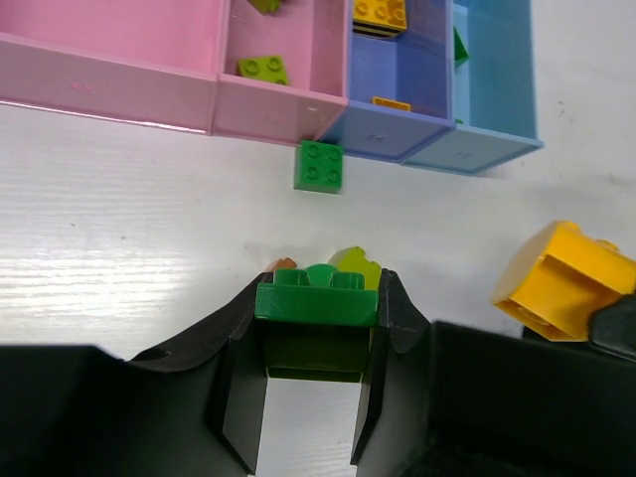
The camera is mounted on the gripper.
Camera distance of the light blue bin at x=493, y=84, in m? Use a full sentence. The camera is separated from the light blue bin at x=493, y=84 by 0.320 m.
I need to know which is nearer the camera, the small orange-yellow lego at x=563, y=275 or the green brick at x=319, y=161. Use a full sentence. Between the small orange-yellow lego at x=563, y=275 and the green brick at x=319, y=161, the one that comes first in depth is the small orange-yellow lego.
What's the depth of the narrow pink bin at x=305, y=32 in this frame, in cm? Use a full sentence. The distance between the lens and the narrow pink bin at x=305, y=32 is 30.7 cm.
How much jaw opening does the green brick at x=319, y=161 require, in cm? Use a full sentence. A grasp on the green brick at x=319, y=161 requires a jaw opening of about 3.4 cm.
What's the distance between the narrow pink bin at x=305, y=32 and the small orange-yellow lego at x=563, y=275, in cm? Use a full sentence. The distance separating the narrow pink bin at x=305, y=32 and the small orange-yellow lego at x=563, y=275 is roughly 26.4 cm.
